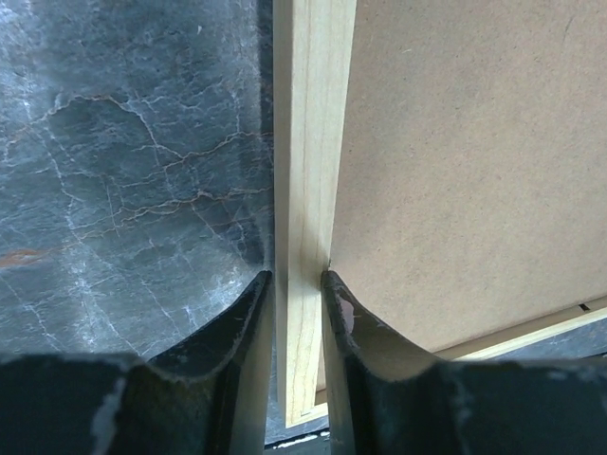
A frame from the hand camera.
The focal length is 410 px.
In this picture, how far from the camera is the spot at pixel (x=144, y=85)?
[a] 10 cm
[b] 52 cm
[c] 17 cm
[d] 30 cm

[a]

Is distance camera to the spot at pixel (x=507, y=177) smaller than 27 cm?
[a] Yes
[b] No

[a]

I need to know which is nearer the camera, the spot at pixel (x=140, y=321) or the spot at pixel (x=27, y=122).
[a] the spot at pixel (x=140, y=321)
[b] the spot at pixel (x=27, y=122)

[b]

